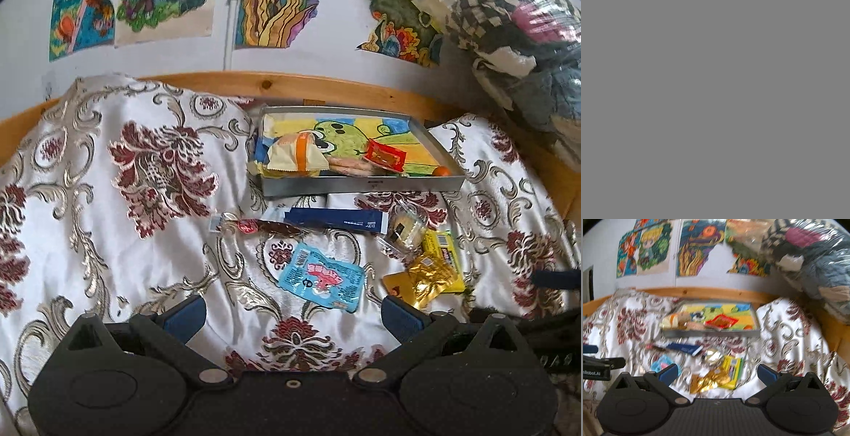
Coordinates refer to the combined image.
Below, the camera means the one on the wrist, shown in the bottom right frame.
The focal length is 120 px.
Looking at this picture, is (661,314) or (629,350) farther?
(661,314)

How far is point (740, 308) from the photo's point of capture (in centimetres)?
58.1

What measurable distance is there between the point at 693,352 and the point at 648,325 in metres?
0.227

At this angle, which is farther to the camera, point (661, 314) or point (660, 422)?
point (661, 314)

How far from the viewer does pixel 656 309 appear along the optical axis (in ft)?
1.597

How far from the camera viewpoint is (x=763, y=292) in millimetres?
629

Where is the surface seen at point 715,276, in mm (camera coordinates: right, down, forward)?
(-12, -318, 623)

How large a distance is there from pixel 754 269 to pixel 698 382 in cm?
61.2

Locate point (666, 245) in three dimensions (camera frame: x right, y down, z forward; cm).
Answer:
(-30.8, -53.7, 55.2)

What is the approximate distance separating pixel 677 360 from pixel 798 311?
449 mm

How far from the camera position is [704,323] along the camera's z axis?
0.419 m

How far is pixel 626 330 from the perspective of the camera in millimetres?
349

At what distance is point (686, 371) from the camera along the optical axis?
328 mm

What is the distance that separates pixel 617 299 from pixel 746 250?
692 mm

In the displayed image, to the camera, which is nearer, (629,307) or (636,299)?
(629,307)

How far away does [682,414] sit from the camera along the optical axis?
45 mm

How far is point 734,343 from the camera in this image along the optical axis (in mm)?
394
